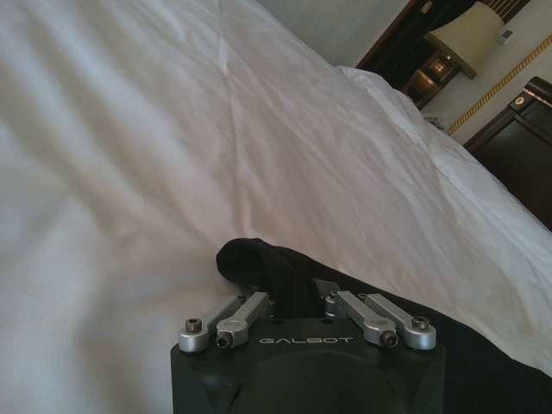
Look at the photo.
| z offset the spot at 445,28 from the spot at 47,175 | 77 inches. |
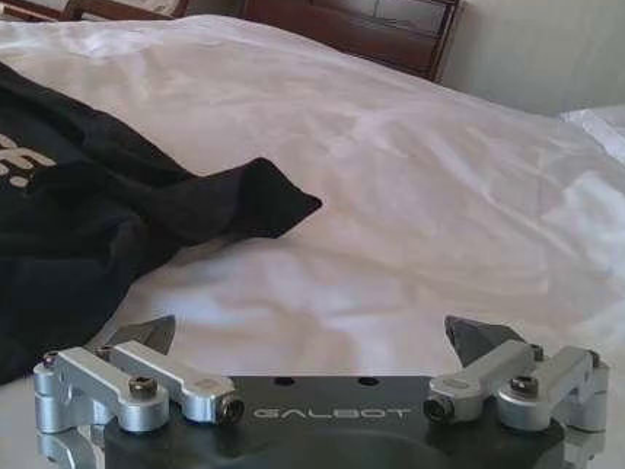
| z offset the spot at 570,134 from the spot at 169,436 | 43 inches. |
